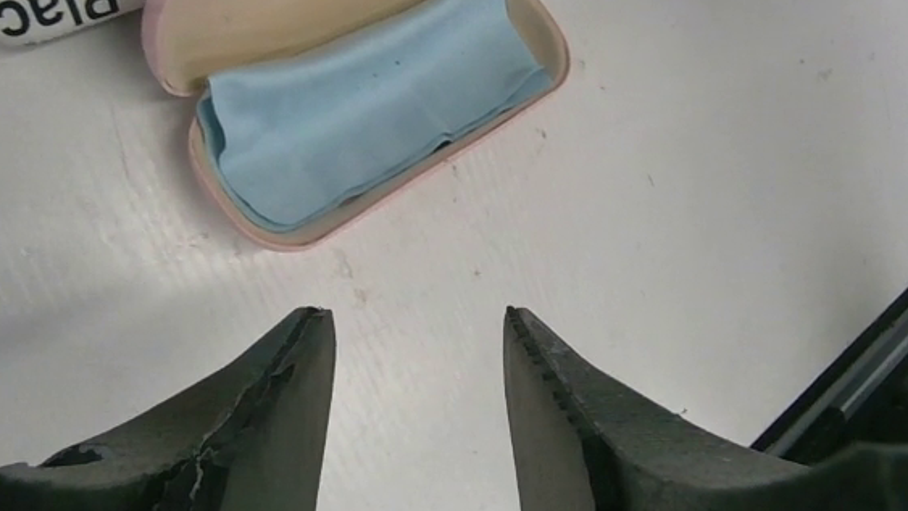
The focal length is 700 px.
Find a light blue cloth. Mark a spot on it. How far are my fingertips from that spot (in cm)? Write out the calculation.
Where the fingertips would meet: pixel (430, 338), depth: about 14.9 cm
Light blue cloth: pixel (326, 118), depth: about 24.8 cm
Forward = object depth - fingertip depth = 24.8 - 14.9 = 9.9 cm
Right of the fingertips: about -3.8 cm
Down from the fingertips: about -6.6 cm
Distance = sqrt(forward^2 + right^2 + down^2) = sqrt(9.9^2 + (-3.8)^2 + (-6.6)^2) = 12.5 cm
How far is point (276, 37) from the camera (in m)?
0.223
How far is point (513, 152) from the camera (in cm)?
30.9
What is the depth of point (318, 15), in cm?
23.1
